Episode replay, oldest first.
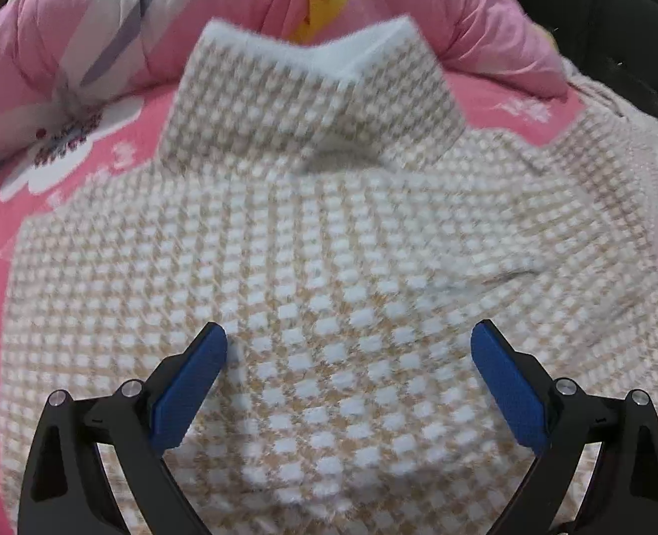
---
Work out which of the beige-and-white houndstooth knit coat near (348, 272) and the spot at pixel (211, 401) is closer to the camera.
the spot at pixel (211, 401)
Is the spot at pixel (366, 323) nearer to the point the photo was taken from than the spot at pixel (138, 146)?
yes
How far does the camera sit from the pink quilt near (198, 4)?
approximately 9.3 inches
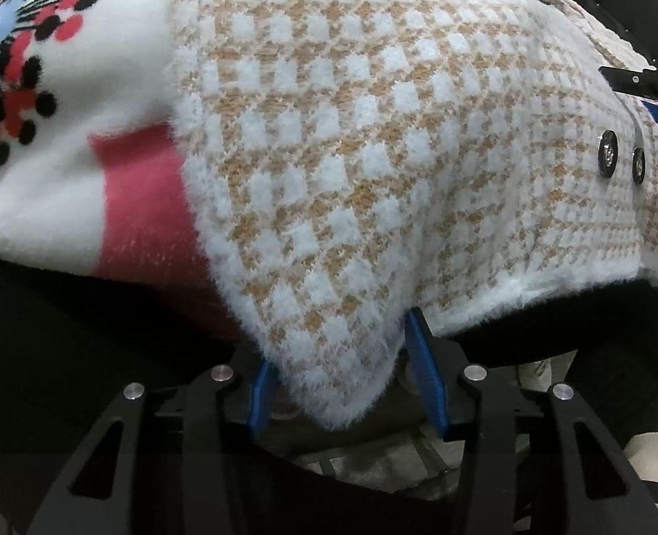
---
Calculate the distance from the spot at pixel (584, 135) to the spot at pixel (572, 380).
approximately 18.3 inches
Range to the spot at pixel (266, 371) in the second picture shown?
approximately 3.3 inches
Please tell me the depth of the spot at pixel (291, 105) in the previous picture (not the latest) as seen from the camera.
approximately 7.2 inches
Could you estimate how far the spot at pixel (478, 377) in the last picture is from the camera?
approximately 2.8 inches
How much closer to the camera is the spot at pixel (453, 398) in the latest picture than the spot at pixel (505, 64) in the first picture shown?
10.8 inches
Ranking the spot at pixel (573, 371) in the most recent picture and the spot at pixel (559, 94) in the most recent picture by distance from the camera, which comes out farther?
the spot at pixel (573, 371) in the most recent picture
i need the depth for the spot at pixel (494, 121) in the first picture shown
approximately 11.0 inches
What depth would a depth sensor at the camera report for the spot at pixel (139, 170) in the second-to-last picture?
approximately 7.7 inches
